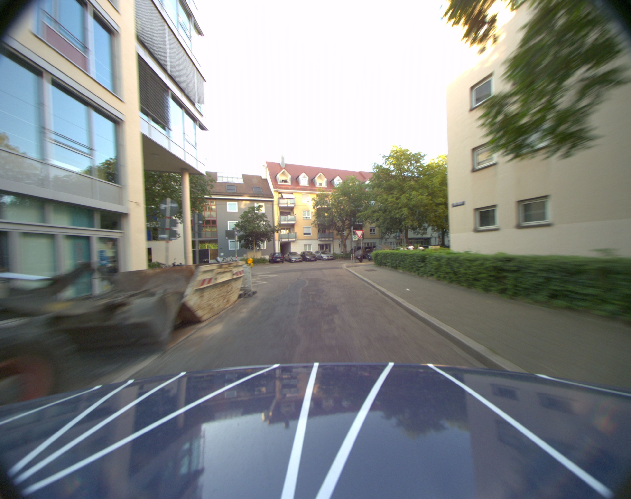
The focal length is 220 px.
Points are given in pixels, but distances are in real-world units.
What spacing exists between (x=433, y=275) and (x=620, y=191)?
5.57 m

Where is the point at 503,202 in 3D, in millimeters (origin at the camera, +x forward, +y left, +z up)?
(9042, -7636, 2021)

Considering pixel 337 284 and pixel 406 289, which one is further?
pixel 337 284

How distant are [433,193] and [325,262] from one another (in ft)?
47.1

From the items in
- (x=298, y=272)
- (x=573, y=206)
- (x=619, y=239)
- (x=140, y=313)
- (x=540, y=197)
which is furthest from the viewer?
(x=298, y=272)

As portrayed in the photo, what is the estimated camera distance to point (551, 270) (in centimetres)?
456

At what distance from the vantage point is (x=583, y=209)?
7048mm

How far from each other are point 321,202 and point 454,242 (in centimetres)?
2481

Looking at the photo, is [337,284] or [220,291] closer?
[220,291]

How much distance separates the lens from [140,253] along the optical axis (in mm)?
8602

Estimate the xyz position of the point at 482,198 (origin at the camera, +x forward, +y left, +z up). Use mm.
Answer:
(9789, -7324, 2353)

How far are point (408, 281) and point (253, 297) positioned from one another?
22.2ft

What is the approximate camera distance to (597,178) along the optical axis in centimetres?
677

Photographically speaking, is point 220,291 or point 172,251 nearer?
point 220,291

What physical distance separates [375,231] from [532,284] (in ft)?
130

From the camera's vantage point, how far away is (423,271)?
10.1 metres

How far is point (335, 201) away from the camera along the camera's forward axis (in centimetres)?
3051

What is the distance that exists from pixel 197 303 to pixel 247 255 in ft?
91.2

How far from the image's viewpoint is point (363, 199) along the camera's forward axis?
30.3 m

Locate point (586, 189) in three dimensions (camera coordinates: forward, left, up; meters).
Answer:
(6.97, -8.48, 1.97)

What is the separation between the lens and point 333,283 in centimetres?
1054

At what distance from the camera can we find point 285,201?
36.4m

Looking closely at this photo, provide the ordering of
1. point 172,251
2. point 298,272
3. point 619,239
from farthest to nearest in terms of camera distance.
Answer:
1. point 172,251
2. point 298,272
3. point 619,239
